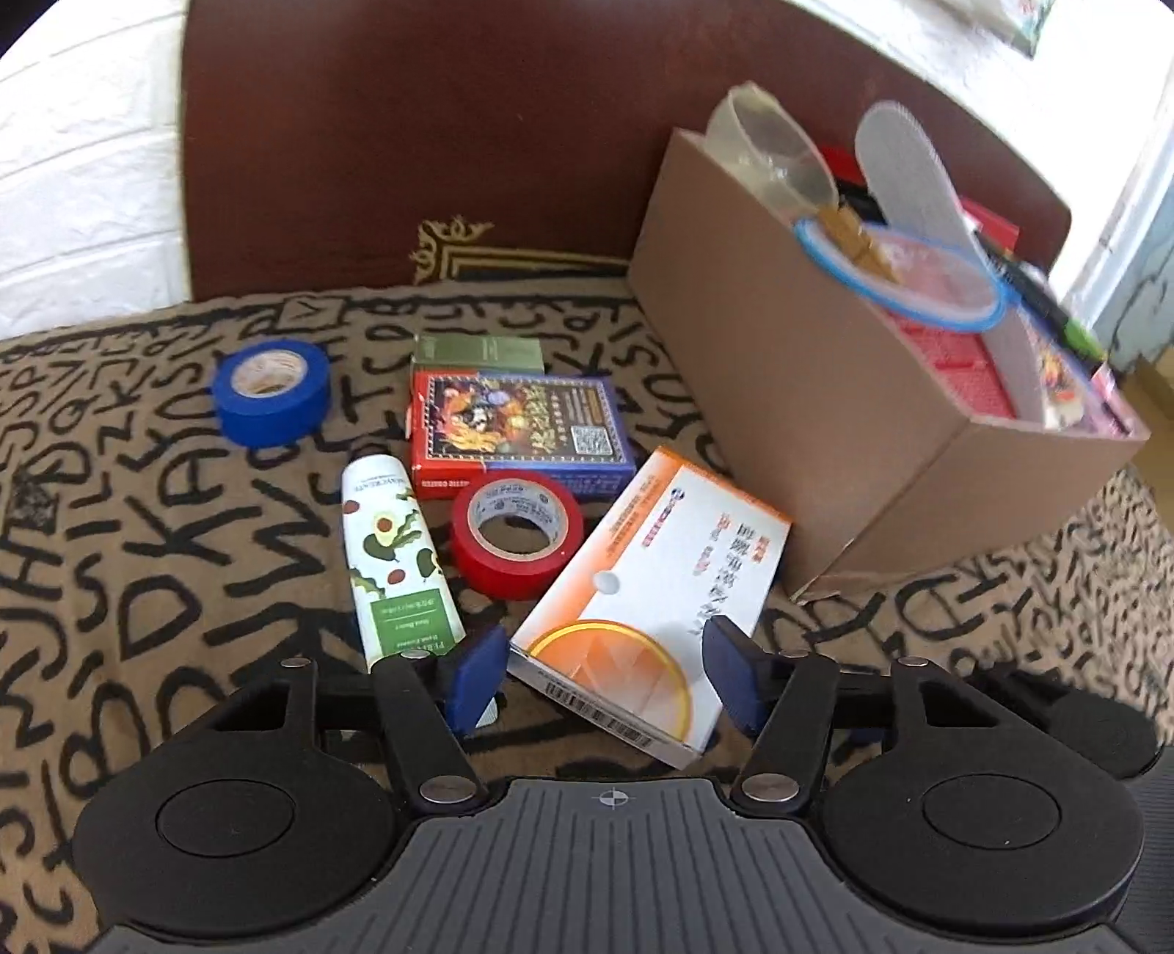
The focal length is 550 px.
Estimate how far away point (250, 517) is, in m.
0.179
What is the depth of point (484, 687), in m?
0.116
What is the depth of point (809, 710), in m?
0.079
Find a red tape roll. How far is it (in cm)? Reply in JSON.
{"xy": [503, 574], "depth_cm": 18.0}
